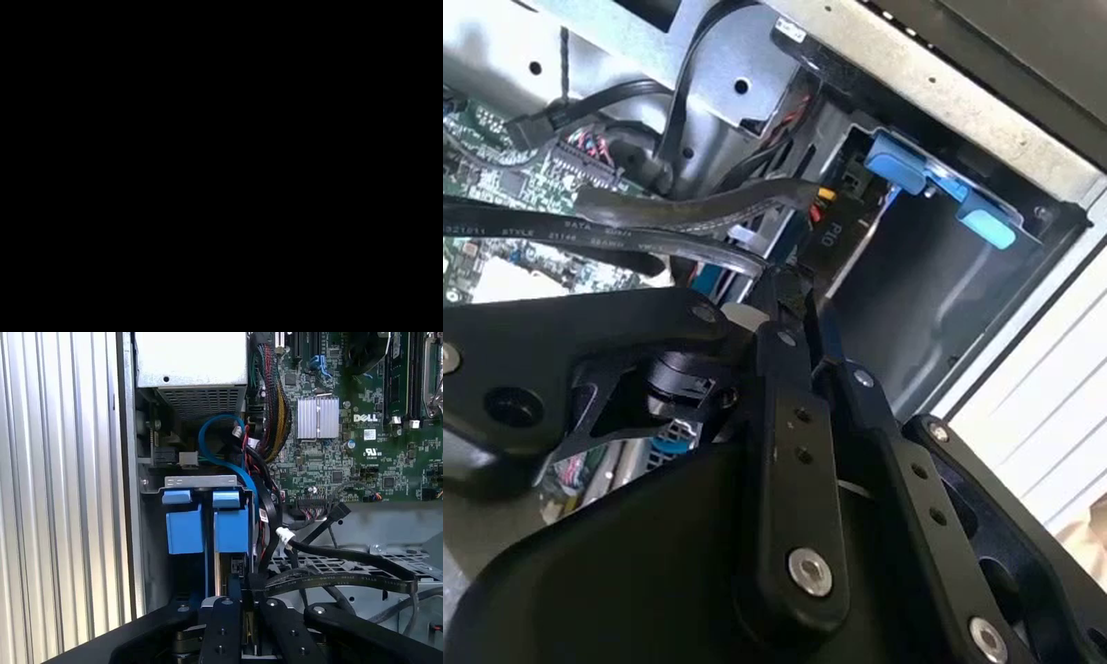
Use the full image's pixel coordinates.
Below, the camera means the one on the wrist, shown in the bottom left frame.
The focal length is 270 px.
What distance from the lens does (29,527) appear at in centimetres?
32.2

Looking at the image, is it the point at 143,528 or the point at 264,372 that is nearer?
the point at 143,528

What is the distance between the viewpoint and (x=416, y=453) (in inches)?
11.70

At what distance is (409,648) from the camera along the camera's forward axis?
0.266 ft

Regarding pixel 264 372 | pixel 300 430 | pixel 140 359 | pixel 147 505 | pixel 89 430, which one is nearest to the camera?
pixel 140 359

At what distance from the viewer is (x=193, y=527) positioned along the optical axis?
169 millimetres

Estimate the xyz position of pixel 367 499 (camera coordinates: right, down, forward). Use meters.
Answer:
(0.160, -0.001, 0.300)

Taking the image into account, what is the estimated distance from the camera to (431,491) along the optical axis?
29.5 centimetres

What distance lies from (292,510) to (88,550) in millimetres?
244

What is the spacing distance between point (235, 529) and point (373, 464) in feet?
0.698

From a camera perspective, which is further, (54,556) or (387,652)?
(54,556)

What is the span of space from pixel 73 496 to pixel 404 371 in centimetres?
37.9

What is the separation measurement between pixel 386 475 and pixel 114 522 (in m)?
0.315

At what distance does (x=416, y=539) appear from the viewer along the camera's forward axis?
318 mm

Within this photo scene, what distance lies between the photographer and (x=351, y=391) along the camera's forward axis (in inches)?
11.43

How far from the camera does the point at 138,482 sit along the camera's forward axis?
16.0cm

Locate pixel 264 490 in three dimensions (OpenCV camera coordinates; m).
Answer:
(0.033, -0.008, 0.212)
